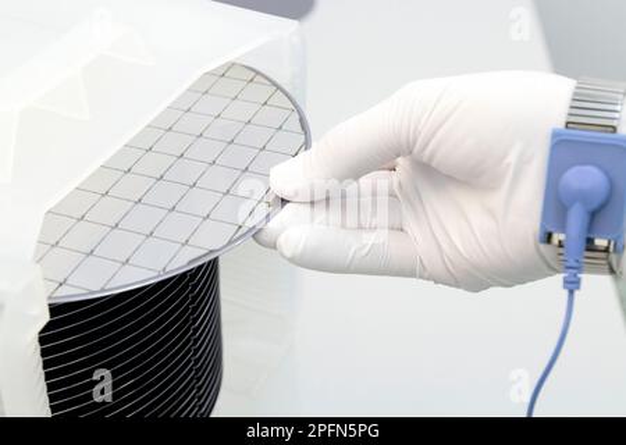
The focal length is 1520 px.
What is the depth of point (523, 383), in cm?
85.5
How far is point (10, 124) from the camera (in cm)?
68.5
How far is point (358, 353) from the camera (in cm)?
86.6
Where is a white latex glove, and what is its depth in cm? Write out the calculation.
Pixel: (431, 182)
Edge pixels: (259, 241), (562, 124)
Span in pixels = √((562 - 259)² + (241 - 124)²) = 325 px
True span ≈ 15.5 cm
Distance from the camera = focal length × true span / span in pixels = 1520 × 15.5 / 325 = 72.5 cm
